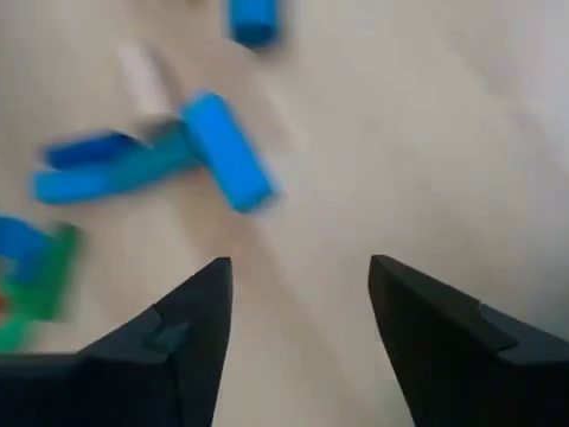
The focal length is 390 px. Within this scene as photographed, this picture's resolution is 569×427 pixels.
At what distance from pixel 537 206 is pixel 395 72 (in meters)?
0.10

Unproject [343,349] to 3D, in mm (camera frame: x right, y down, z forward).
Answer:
(32, 74, 214)

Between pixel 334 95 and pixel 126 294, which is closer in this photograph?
pixel 334 95

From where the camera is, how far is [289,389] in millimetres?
225

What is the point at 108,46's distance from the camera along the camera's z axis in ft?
0.96

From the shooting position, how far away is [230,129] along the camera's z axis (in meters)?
0.23

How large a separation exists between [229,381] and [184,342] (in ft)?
0.64

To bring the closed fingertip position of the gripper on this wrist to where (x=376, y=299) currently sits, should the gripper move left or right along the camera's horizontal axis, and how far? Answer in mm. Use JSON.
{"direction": "right", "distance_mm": 21}

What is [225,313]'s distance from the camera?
0.317 ft

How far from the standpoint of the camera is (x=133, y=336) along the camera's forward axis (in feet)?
0.20

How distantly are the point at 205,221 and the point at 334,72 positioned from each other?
12.1cm

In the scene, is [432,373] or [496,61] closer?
[432,373]

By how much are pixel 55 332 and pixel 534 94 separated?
0.36 meters

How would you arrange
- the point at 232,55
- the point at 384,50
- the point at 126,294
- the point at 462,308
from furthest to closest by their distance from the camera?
the point at 126,294, the point at 232,55, the point at 384,50, the point at 462,308

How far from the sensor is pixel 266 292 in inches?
9.16

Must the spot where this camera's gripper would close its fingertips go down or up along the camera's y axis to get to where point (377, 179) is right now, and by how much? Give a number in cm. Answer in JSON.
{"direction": "up", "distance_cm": 3.6}

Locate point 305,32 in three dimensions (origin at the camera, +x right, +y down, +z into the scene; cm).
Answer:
(1.2, -10.8, 23.0)

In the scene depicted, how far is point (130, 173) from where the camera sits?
0.26 meters

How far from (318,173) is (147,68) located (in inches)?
5.19

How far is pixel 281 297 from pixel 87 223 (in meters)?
0.17

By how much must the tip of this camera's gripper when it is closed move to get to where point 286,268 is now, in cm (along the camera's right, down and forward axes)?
(-0.2, 1.5, 11.9)

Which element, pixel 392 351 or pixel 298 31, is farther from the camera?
pixel 298 31

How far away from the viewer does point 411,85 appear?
0.676 feet

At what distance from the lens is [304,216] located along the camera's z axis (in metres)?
0.23

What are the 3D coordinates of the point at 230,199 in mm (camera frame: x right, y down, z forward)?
(-32, -8, 227)

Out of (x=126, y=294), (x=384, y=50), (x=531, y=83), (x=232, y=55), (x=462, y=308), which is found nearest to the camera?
(x=462, y=308)

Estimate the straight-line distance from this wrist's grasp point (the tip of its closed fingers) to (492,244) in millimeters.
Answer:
125
